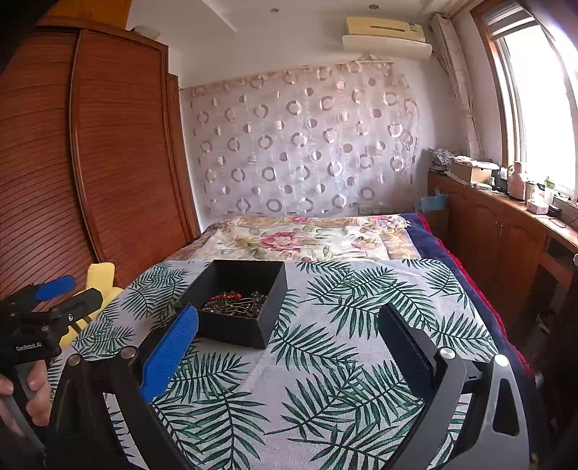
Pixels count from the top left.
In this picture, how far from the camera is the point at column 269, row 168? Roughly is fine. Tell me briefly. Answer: The camera is 2.1m from the point at column 269, row 168.
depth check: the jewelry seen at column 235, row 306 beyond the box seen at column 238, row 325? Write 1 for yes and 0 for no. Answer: 1
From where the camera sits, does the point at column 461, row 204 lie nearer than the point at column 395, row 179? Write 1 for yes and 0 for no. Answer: 1
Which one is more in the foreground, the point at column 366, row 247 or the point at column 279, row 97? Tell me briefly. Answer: Looks like the point at column 366, row 247.
